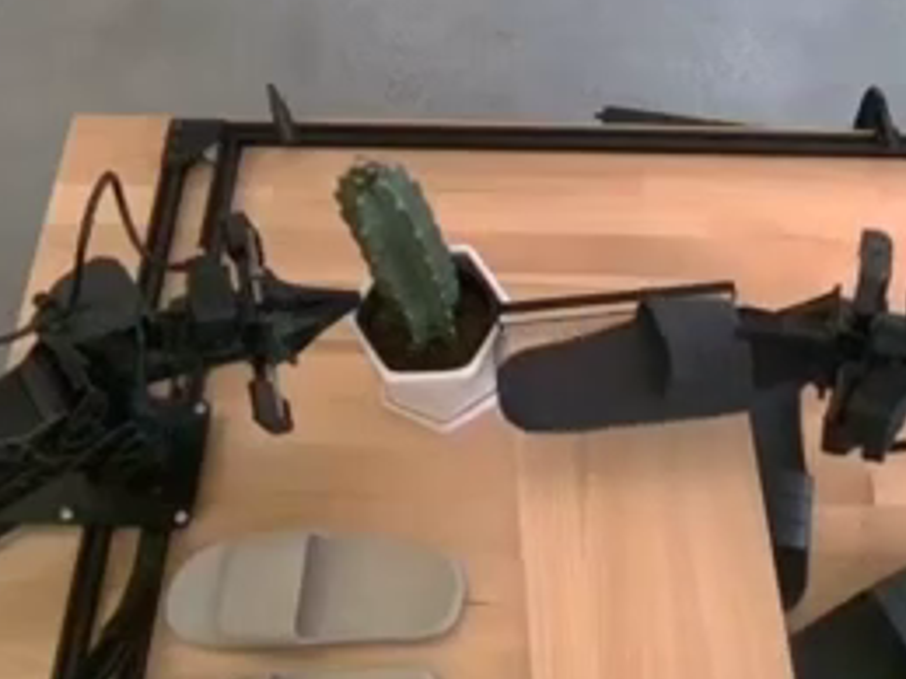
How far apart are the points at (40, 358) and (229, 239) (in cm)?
17.0
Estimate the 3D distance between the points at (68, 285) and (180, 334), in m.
0.094
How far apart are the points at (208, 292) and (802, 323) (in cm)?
44.3
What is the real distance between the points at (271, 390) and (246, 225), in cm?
14.5
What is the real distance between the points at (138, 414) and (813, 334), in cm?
55.9
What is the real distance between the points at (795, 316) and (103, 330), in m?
0.505
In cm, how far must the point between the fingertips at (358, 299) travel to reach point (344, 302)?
1.3
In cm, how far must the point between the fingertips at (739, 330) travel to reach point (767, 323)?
2.2
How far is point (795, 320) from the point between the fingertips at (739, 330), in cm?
4.2
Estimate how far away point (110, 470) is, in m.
0.937
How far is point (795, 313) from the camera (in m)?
0.820
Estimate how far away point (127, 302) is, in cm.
82.0
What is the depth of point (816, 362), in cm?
81.3
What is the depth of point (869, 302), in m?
0.747
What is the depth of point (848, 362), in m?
0.824
